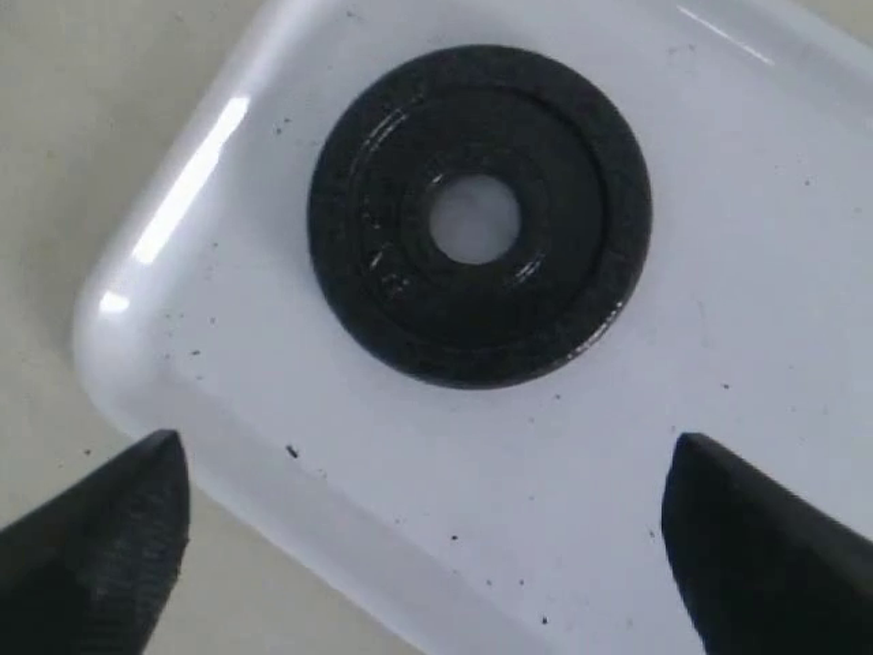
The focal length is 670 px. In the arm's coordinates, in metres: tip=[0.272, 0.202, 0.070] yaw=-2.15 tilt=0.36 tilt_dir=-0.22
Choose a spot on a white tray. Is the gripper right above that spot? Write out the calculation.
White tray: pixel (210, 337)
Spot straight below the gripper: (460, 406)
Error right in the image ≈ -0.076 m
Error up in the image ≈ 0.017 m
Image right, in the arm's axes = (cos(yaw), sin(yaw)) = (cos(-2.15), sin(-2.15)) = (-0.547, -0.837)
Image up, in the arm's axes = (-sin(yaw), cos(yaw)) = (0.837, -0.547)
Move = error right × image right + error up × image up = -0.076 × (-0.547, -0.837) + 0.017 × (0.837, -0.547) = (0.056, 0.054) m
Goal = tip + move = (0.272, 0.202) + (0.056, 0.054) = (0.328, 0.256) m
Distance to move = √(0.056² + 0.054²) = 0.078 m
Lined up (within 0.02 m)? 0.078 ≥ 0.02, so no
